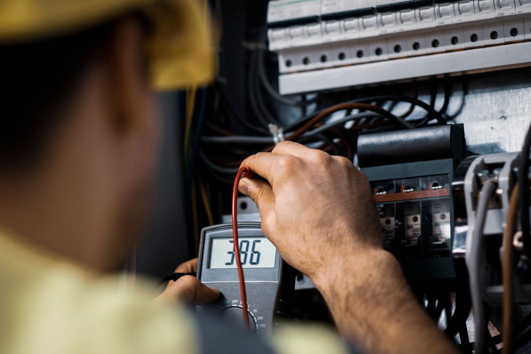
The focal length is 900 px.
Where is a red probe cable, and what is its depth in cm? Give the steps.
Pixel: (237, 245)
Edge pixels: (240, 167), (248, 330)
Apparent size = √((248 - 240)² + (330 - 167)²) = 163 px
Actual size ≈ 14.9 cm
Depth = focal length · actual size / apparent size = 900 · 14.9 / 163 = 82.3 cm
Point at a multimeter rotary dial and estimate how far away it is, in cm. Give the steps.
Pixel: (237, 318)
Edge pixels: (219, 311), (257, 325)
Apparent size = √((257 - 219)² + (325 - 311)²) = 40 px
Actual size ≈ 3.8 cm
Depth = focal length · actual size / apparent size = 900 · 3.8 / 40 = 85.5 cm
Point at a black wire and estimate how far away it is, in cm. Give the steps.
Pixel: (375, 98)
Edge pixels: (284, 127), (432, 108)
Apparent size = √((432 - 284)² + (127 - 108)²) = 149 px
Actual size ≈ 15.8 cm
Depth = focal length · actual size / apparent size = 900 · 15.8 / 149 = 95.4 cm
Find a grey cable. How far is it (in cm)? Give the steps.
Pixel: (303, 135)
Edge pixels: (203, 140), (376, 115)
Apparent size = √((376 - 203)² + (140 - 115)²) = 175 px
Actual size ≈ 19.5 cm
Depth = focal length · actual size / apparent size = 900 · 19.5 / 175 = 100.3 cm
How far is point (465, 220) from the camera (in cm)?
75.2
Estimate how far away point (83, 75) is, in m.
0.57
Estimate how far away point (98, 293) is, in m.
0.54
